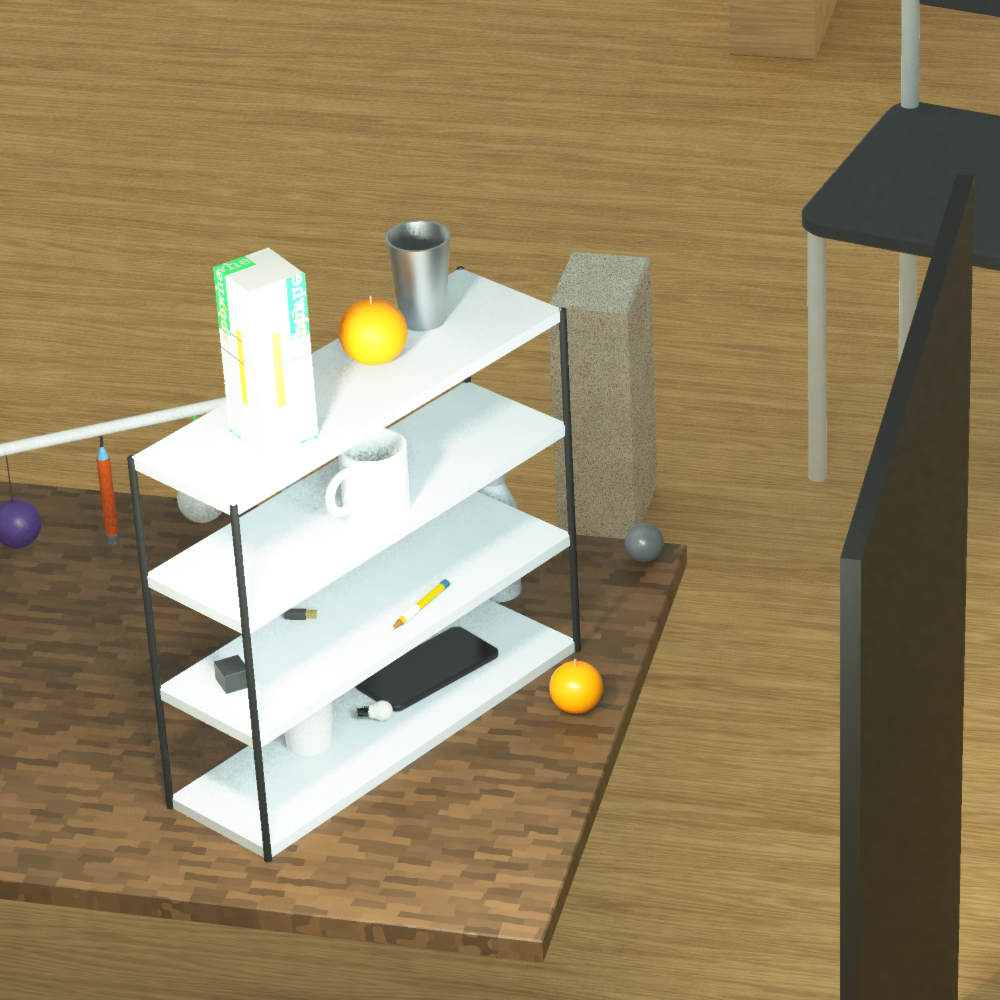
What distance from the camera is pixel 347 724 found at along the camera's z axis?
14.487 feet

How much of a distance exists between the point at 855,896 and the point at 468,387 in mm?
819

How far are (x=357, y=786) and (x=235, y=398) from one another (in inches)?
19.45

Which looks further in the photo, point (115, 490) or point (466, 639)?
point (115, 490)

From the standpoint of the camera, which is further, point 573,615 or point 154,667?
point 573,615

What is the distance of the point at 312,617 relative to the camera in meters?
4.33

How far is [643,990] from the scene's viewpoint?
5.09 m

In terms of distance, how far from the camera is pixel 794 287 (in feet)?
21.69

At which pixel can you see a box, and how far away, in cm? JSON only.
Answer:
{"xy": [266, 352], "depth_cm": 401.1}

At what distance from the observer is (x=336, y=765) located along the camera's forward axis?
4.35 m

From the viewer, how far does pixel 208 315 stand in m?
6.62

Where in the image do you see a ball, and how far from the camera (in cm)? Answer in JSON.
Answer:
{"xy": [644, 542], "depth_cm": 465.8}

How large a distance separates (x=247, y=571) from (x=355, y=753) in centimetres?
31.2

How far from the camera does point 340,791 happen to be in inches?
169.72

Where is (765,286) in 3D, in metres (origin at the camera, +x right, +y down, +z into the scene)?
(0.443, -0.356, 6.618)

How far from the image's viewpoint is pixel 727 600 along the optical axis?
583.6cm

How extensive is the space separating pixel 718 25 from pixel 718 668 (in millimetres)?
2108

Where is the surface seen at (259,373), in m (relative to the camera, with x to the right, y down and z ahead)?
(-0.243, -0.128, 4.017)

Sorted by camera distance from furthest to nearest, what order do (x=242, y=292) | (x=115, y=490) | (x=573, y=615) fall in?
1. (x=115, y=490)
2. (x=573, y=615)
3. (x=242, y=292)
